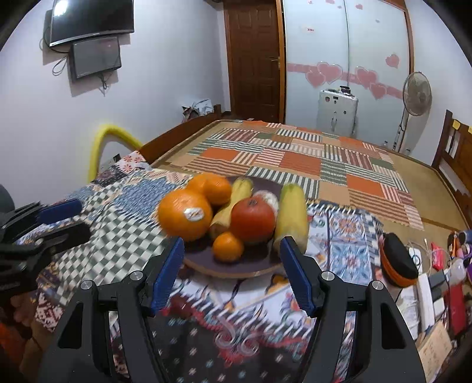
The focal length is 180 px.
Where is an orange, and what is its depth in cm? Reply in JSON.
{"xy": [184, 211], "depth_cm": 19.5}
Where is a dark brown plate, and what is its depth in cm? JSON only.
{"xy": [259, 259], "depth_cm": 20.1}
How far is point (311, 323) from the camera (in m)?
0.143
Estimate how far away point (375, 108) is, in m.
1.334
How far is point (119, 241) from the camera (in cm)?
24.8
